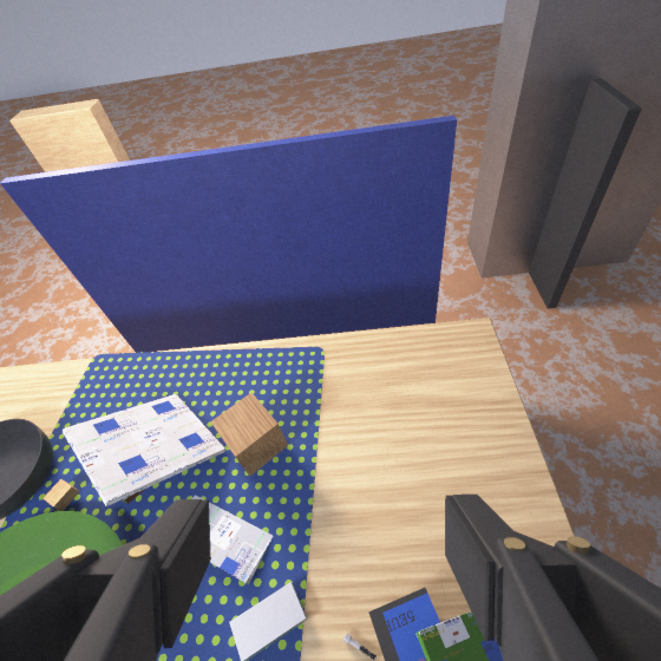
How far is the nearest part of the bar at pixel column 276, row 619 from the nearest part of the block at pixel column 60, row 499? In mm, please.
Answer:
258
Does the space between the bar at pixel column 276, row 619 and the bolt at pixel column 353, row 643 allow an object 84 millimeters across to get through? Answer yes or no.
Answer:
No.
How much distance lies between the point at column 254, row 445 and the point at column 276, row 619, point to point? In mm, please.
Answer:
166
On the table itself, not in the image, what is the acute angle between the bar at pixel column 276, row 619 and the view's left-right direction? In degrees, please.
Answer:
29
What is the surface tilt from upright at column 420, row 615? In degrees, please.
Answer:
90
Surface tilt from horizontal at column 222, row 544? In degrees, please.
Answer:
12
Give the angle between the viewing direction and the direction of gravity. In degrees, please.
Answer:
41
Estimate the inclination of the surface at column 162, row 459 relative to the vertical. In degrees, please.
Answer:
59
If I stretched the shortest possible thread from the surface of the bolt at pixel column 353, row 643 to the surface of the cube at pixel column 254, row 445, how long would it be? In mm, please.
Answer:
192
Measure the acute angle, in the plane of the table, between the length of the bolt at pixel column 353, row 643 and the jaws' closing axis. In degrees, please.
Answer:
31
